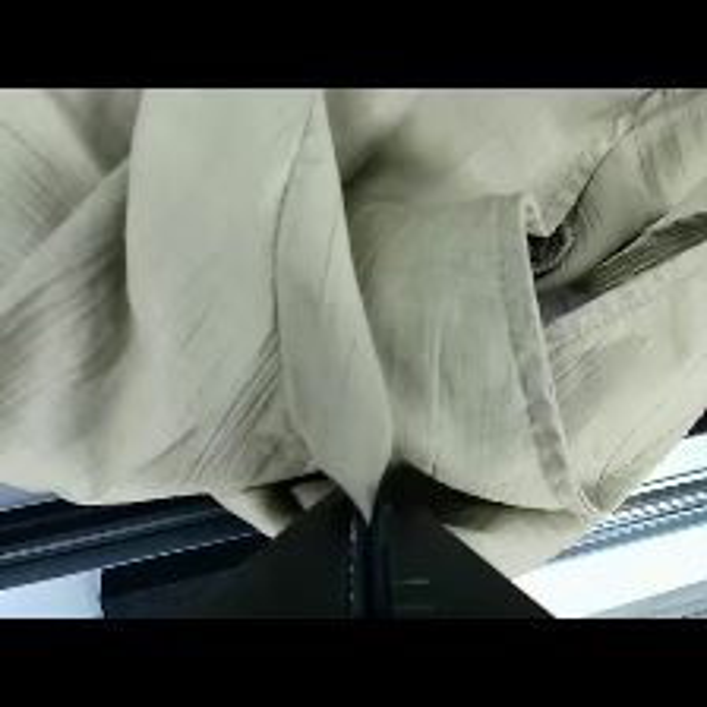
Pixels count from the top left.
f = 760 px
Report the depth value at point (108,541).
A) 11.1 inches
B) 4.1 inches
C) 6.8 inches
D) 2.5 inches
A
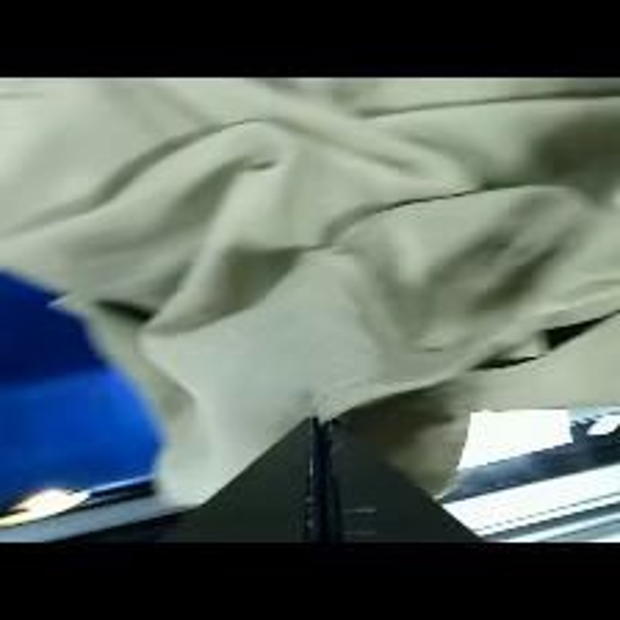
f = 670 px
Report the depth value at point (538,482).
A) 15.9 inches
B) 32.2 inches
A
